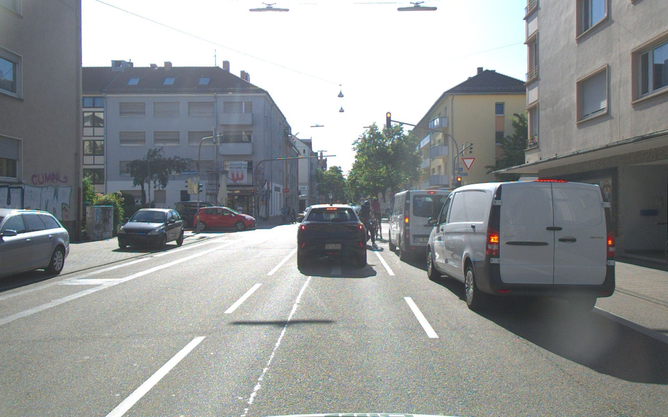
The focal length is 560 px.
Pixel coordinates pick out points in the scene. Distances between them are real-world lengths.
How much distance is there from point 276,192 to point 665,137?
55707 mm

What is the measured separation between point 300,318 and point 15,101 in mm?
16104

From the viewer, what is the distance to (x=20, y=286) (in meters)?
11.5

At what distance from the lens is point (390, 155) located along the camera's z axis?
61851 mm

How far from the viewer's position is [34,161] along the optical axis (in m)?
20.1

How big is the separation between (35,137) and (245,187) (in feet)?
119

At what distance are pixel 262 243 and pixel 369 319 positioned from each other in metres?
15.5

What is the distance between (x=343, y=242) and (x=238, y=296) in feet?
14.8

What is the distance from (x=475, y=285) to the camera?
8.53 meters

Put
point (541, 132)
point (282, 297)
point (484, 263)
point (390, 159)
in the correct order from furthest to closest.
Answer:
point (390, 159) → point (541, 132) → point (282, 297) → point (484, 263)

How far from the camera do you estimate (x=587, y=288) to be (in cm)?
761

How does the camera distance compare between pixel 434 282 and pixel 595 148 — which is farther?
pixel 595 148

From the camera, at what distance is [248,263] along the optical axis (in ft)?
49.1

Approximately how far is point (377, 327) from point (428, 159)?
64.1m

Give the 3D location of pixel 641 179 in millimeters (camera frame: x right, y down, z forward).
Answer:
(8644, -712, 16065)

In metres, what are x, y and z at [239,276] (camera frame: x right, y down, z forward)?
(-2.19, 1.49, 12.29)

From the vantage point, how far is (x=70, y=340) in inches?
262

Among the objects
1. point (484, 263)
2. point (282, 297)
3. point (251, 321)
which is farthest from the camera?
point (282, 297)

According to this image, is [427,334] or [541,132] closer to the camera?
[427,334]

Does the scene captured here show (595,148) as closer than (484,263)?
No

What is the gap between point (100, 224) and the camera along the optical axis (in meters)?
24.8

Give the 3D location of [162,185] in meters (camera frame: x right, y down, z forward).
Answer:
(-17.74, -1.89, 56.44)

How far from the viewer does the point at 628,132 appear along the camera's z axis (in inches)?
627
